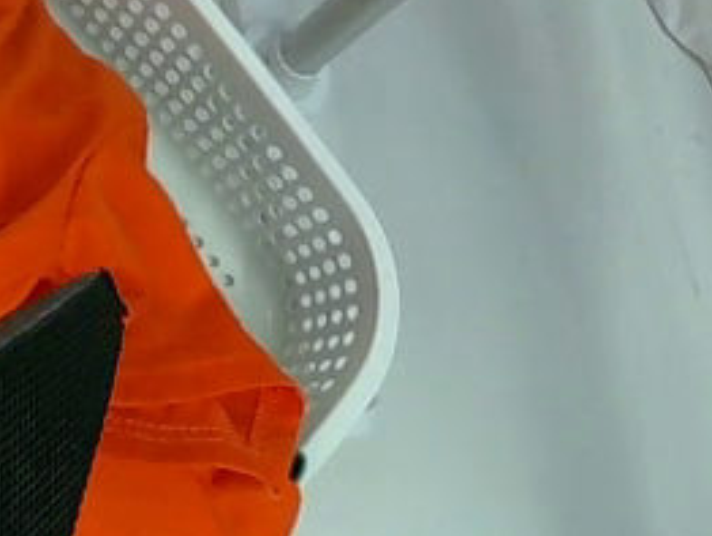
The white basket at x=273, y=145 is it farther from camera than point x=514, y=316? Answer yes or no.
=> no
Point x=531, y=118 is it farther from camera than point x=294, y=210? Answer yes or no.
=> yes
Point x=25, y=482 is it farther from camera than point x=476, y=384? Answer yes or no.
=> no
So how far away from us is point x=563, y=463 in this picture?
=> Approximately 58.3 cm.
